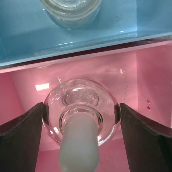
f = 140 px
Question: sideways move needed to align with the pink bin at (x=149, y=86)? In inches, please.
Answer: right 2.9in

Question: how much further forward from the jaw tips to the pink bin at (x=149, y=86)
In inches, please.
Answer: approximately 0.7in

